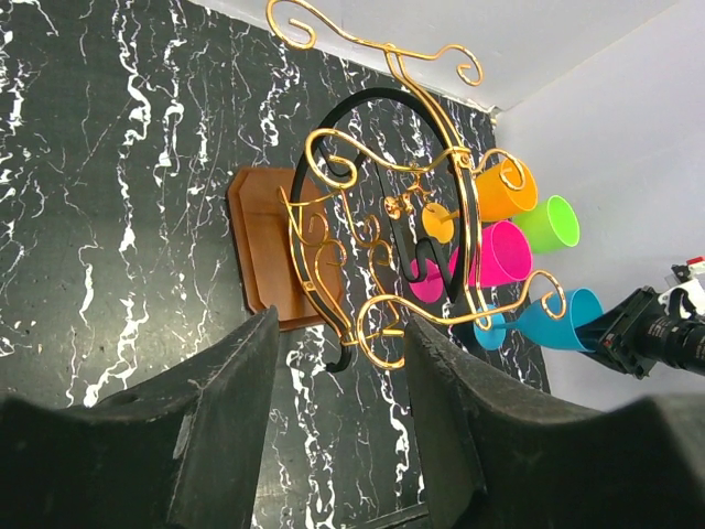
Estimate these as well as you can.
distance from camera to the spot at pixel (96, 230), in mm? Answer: 446 mm
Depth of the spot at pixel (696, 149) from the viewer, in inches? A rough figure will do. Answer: 26 in
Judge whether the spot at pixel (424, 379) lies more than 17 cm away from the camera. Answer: no
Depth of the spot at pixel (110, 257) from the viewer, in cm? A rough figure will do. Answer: 45 cm
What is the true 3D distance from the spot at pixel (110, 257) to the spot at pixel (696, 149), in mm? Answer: 843 mm
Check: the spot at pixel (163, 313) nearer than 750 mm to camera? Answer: yes
